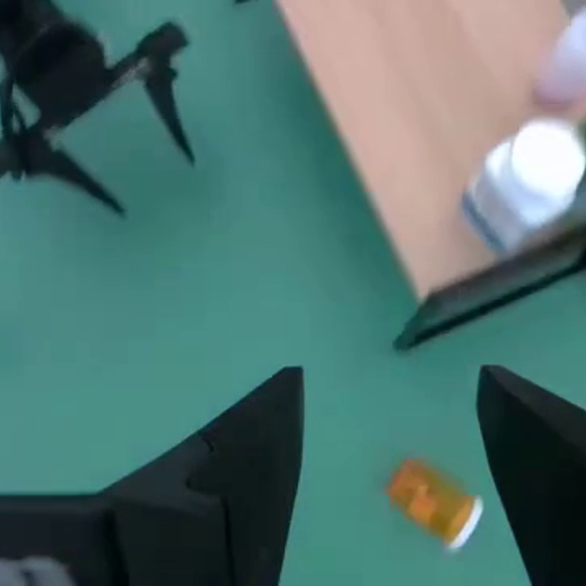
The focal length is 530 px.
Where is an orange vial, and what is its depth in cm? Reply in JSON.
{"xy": [443, 510], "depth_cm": 40.1}
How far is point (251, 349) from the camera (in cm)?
46.6
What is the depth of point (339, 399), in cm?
45.9
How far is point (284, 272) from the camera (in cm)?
48.4
